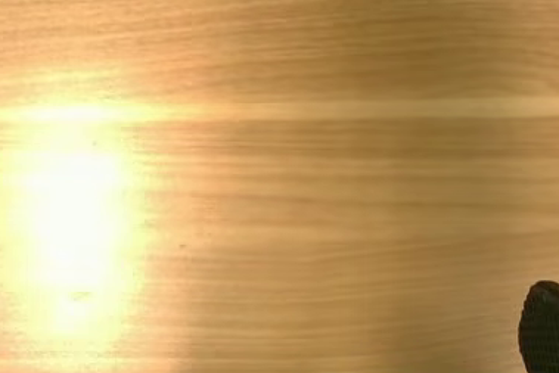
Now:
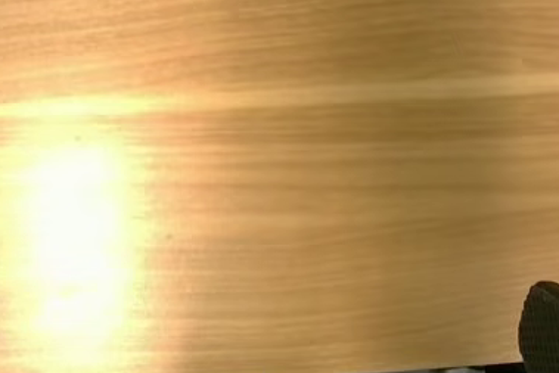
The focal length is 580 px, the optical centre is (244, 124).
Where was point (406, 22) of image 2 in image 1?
[430, 39]
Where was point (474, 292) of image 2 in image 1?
[483, 311]
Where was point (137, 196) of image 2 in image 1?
[152, 204]
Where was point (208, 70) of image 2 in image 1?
[228, 80]
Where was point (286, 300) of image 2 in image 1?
[297, 312]
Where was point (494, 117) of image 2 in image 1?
[513, 137]
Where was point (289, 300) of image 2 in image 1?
[299, 312]
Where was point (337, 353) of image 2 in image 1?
[344, 365]
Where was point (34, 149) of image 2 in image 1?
[50, 154]
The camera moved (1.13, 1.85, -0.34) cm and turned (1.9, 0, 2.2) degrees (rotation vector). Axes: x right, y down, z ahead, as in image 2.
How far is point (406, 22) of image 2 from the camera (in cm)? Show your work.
In image 1: (430, 39)
Lens distortion: small
Corrected for the turn = (430, 39) rotated by (-1.9, 0, -2.2) degrees = (426, 52)
Parallax in y = 52 - 22 = 30 px
Pixels from centre = 52 - 124 = -72 px
Depth = (focal length * move down - pixels from centre * move ahead) / parallax = (580 * 1.85 - (-72) * (-0.34)) / 30 = (1073 - 24.48) / 30 = 1048.52 / 30 = 35.0 cm
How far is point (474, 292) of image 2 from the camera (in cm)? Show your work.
In image 1: (483, 311)
Lens distortion: small
Corrected for the turn = (483, 311) rotated by (-1.9, 0, -2.2) degrees = (493, 323)
Parallax in y = 323 - 292 = 31 px
Pixels from centre = 323 - 124 = 199 px
Depth = (focal length * move down - pixels from centre * move ahead) / parallax = (580 * 1.85 - 199 * (-0.34)) / 31 = (1073 - (-67.66)) / 31 = 1140.66 / 31 = 36.8 cm
